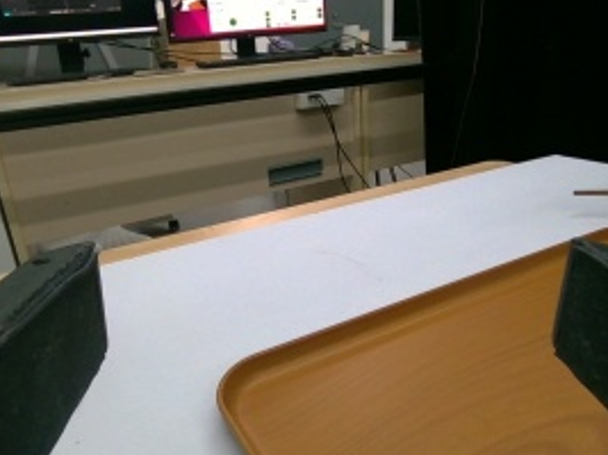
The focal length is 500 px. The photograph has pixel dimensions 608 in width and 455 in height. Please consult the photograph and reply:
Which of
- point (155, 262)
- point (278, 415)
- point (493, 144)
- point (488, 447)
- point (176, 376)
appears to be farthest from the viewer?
point (493, 144)

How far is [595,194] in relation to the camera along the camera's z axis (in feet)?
1.686

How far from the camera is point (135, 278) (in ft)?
1.362

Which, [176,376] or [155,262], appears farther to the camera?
[155,262]

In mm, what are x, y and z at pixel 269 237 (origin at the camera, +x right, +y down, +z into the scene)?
(-34, 10, 485)

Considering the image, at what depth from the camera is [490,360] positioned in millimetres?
279

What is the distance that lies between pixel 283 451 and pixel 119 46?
1972mm

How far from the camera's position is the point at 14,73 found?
1.761 meters

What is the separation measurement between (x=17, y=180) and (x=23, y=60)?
755 mm

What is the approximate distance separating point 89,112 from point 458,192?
827 mm

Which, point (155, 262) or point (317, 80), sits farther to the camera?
point (317, 80)

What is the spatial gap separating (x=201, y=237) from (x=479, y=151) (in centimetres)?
119.0

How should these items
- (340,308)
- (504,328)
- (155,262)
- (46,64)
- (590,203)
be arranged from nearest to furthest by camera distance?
1. (504,328)
2. (340,308)
3. (155,262)
4. (590,203)
5. (46,64)

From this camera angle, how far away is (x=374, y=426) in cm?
23.6

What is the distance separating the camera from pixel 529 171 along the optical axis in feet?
2.143

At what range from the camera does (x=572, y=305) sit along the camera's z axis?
0.093 metres

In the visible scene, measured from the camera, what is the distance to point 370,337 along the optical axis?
12.03 inches

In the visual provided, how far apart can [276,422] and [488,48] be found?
4.597ft

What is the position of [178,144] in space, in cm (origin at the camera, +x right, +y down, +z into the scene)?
(-37.2, -24.6, 144.6)

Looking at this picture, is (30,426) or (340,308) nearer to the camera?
(30,426)

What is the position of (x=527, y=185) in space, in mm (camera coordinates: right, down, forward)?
(262, -50, 596)

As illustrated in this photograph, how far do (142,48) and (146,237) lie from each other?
29.15 inches

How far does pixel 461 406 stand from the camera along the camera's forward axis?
246 millimetres
